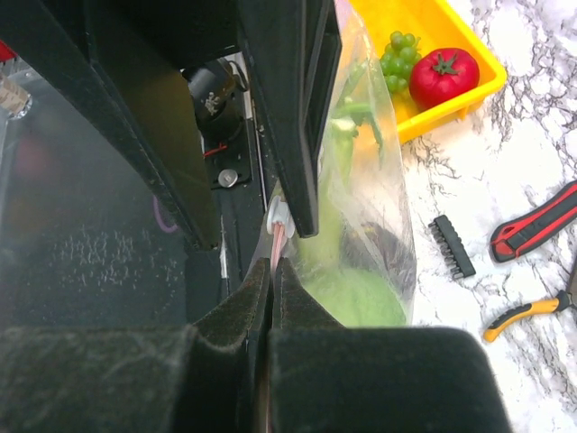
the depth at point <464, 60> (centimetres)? 42.0 centimetres.
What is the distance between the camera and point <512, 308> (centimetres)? Looks like 38.3 centimetres.
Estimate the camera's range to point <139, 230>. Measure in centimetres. Maybe 53.6 centimetres.
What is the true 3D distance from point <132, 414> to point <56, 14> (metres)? Close to 0.094 metres.
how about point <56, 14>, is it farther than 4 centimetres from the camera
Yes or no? yes
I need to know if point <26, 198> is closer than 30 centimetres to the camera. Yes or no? no
